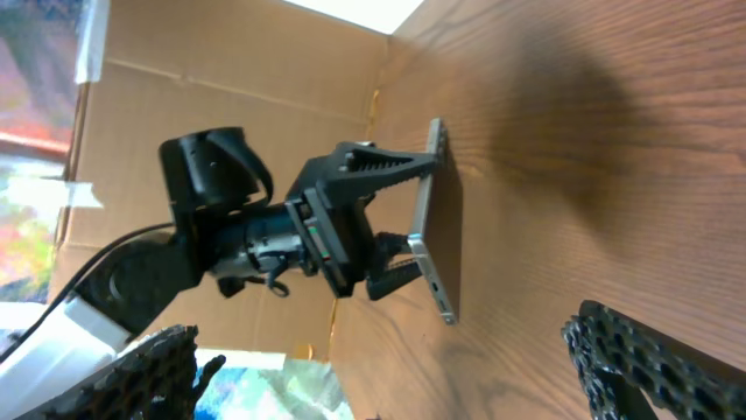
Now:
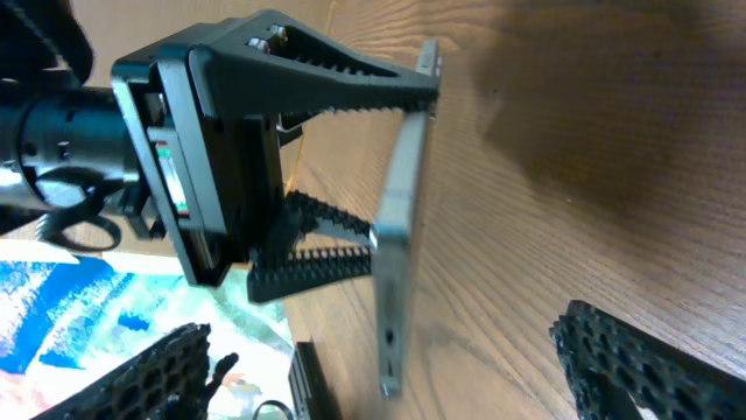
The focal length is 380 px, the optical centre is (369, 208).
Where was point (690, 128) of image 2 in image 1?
[627, 235]
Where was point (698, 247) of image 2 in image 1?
[644, 303]
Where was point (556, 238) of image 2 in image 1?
[567, 305]
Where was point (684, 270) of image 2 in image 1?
[640, 317]
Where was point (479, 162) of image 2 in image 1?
[508, 256]
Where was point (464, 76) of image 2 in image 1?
[488, 196]
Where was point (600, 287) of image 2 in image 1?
hidden
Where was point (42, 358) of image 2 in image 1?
out of view
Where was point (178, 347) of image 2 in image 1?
on the gripper
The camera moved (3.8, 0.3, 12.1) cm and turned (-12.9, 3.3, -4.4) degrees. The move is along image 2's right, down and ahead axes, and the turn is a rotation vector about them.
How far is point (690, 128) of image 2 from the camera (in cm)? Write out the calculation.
In image 1: (627, 235)
Lens distortion: small
With the camera's turn undone = (627, 235) rotated by (12.9, -3.3, 4.4) degrees = (598, 168)
Parallax in x = 598 - 690 = -92 px
Pixels from centre = 598 - 369 = 229 px
Depth = (focal length · move right - pixels from centre · move ahead) / parallax = (380 · 3.8 - 229 · 12.1) / (-92) = (1444 - 2770.9) / (-92) = -1326.9 / (-92) = 14.4 cm
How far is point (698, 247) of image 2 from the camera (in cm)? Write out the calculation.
In image 1: (644, 303)
Lens distortion: small
With the camera's turn undone = (644, 303) rotated by (12.9, -3.3, 4.4) degrees = (599, 232)
Parallax in x = 599 - 698 = -99 px
Pixels from centre = 599 - 369 = 230 px
Depth = (focal length · move right - pixels from centre · move ahead) / parallax = (380 · 3.8 - 230 · 12.1) / (-99) = (1444 - 2783) / (-99) = -1339 / (-99) = 13.5 cm
